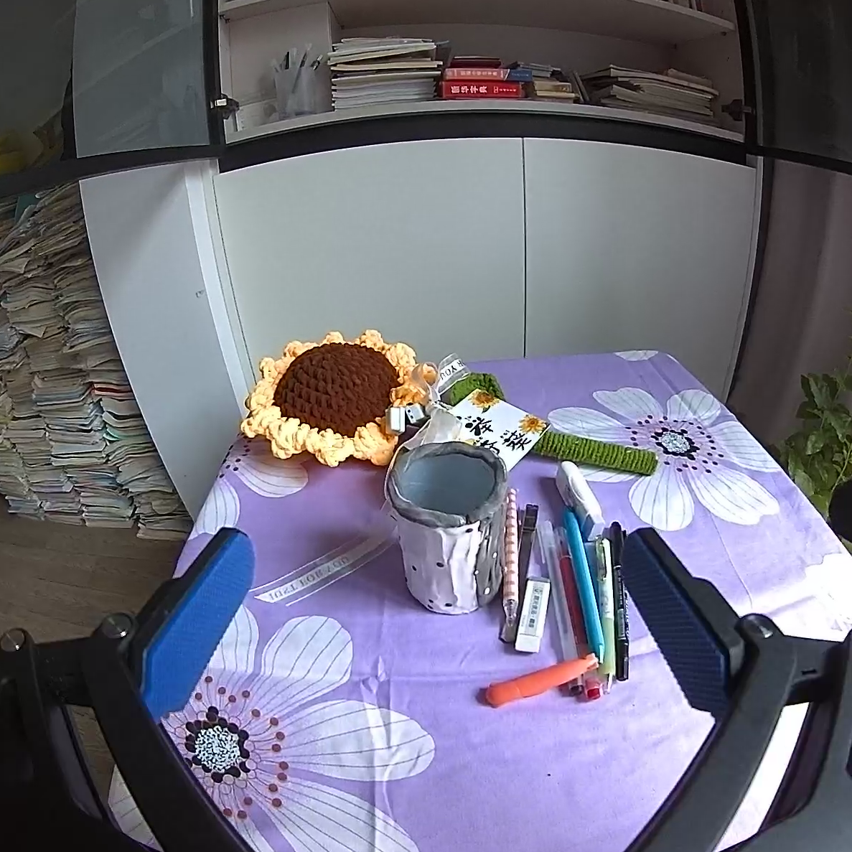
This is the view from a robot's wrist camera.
If the crocheted sunflower is struck on the side facing toward the white eraser, which way does it get knocked from the camera's view, right or left? Answer: Left
If both were the same real size, which would look smaller in the photo: the white eraser or the card near [499, 431]? Answer: The card
Does the right half of the photo contain more or less of the white correction tape than the left half? Answer: More
Which fits the blank to make this true, farther from or closer to: 'the card near [499, 431] is ___ the camera than the white eraser'? Answer: Farther from
